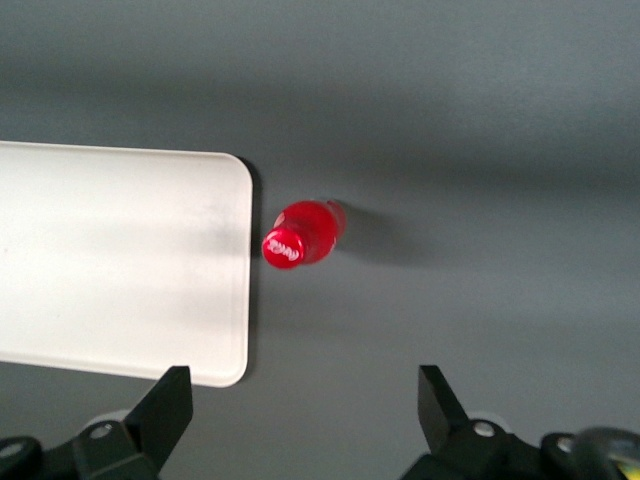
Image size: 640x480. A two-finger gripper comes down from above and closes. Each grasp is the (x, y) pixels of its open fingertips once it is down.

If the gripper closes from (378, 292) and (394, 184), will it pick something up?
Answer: No

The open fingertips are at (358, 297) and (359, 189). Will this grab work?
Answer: No

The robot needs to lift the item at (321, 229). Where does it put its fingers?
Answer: [[302, 292], [309, 185]]

